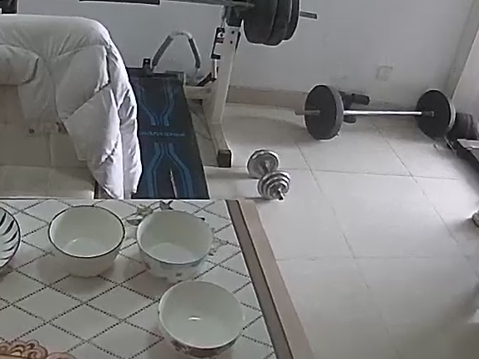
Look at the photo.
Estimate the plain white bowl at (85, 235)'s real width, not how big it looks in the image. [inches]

4 inches

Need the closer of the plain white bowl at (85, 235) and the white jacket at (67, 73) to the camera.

the plain white bowl

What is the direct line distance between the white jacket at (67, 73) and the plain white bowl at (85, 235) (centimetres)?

63 centimetres

